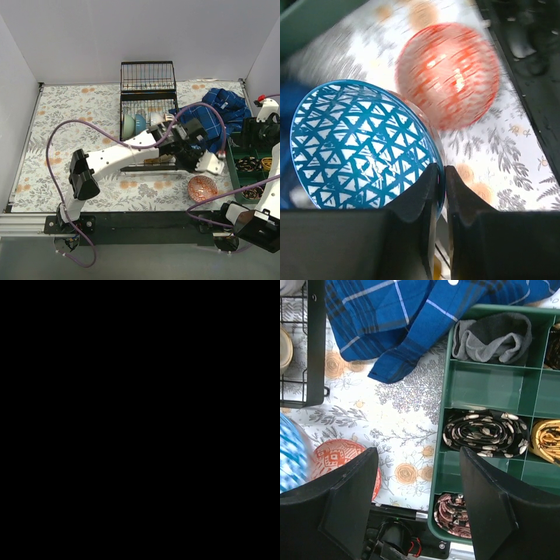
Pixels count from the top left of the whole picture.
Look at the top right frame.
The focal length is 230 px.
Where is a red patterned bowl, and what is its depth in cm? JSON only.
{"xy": [448, 73], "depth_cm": 27.4}
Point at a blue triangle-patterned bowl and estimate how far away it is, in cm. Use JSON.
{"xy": [360, 146], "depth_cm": 17.9}
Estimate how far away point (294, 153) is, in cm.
16.4
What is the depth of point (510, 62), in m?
0.298
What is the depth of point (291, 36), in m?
0.282
